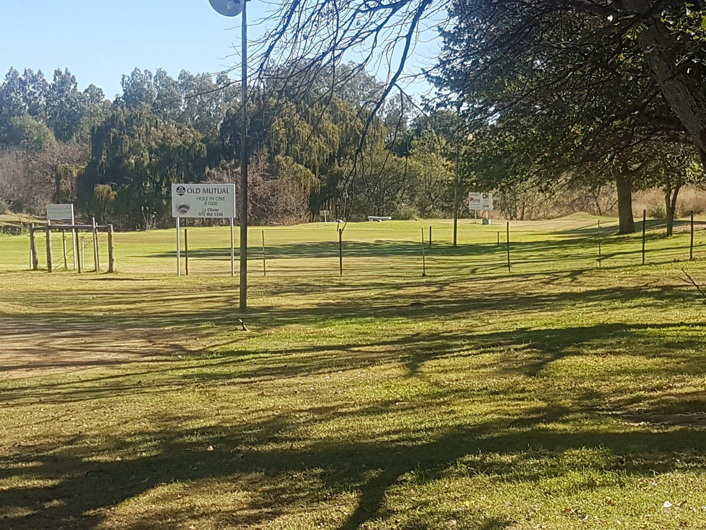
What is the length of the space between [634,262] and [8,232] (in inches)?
2166

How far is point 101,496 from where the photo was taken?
5361 millimetres

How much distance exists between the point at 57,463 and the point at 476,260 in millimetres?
27182

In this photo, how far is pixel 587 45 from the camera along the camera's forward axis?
8707 millimetres

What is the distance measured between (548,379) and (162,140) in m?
69.1

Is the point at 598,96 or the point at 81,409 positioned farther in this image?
the point at 598,96

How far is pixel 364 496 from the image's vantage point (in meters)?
5.06

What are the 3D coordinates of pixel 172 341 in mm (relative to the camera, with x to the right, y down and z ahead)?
(-2954, 1244, 12974)

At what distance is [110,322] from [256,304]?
3.63 m

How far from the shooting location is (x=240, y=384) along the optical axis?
29.9 ft

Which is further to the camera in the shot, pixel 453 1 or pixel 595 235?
pixel 595 235

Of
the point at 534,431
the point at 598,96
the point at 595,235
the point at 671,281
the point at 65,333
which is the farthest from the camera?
the point at 595,235

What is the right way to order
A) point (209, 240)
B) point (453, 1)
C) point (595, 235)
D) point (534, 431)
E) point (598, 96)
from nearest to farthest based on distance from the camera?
point (534, 431) → point (453, 1) → point (598, 96) → point (595, 235) → point (209, 240)

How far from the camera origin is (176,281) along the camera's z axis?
24904 millimetres

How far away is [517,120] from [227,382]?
6473 millimetres

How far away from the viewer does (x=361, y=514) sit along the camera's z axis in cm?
476

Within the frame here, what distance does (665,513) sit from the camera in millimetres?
4397

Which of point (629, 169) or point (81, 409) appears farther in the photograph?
point (629, 169)

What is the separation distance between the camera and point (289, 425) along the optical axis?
7.08m

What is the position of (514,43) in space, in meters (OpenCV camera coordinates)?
(1.77, -2.44, 8.73)

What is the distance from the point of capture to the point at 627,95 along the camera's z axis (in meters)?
11.5

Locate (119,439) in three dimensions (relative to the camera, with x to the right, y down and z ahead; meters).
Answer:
(-2.02, 1.51, 6.85)

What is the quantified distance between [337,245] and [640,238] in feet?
58.3
